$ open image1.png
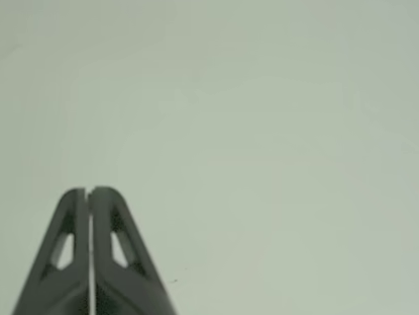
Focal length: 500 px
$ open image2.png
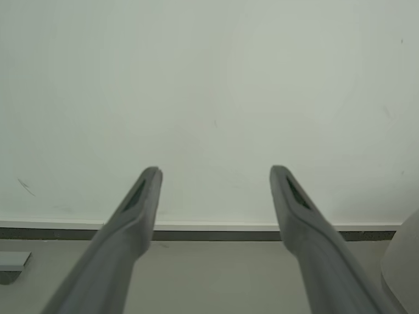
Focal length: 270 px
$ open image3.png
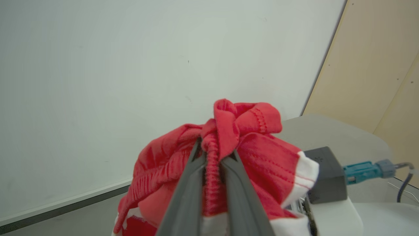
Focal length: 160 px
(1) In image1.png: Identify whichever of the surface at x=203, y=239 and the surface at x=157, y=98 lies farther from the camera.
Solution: surface at x=203, y=239
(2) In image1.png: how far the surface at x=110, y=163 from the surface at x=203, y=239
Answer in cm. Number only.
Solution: 19.8
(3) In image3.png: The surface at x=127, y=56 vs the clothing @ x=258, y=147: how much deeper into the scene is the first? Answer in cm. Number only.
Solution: 41.9
